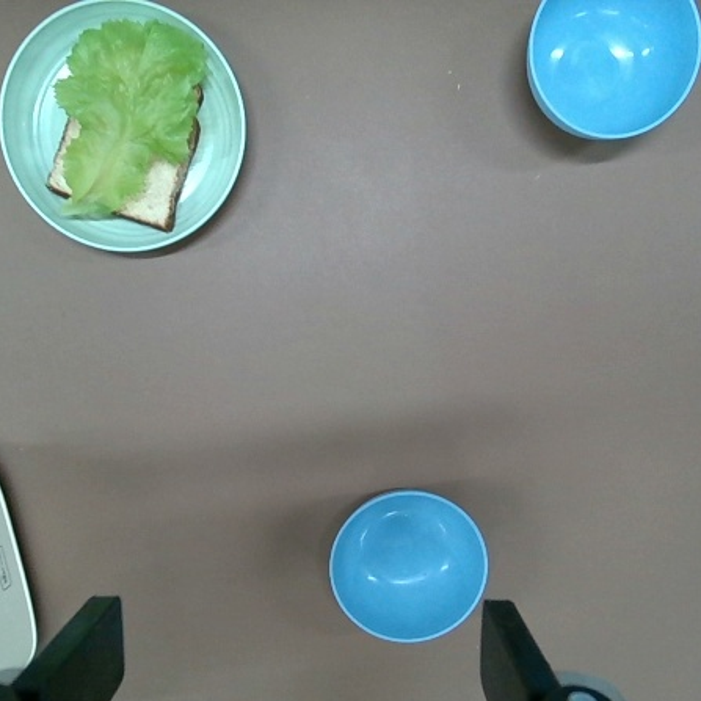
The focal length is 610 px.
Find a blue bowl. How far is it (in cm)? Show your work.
Position in the image: (410, 557)
Endpoints: (354, 622), (463, 512)
Span in pixels = √((463 − 354)² + (622 − 512)²) = 155 px
Real span ≈ 13.4 cm
Depth = focal length × real span / span in pixels = 610 × 13.4 / 155 = 52.7 cm
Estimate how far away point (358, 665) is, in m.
0.580
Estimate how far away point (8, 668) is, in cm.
51.1
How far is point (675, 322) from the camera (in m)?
0.537
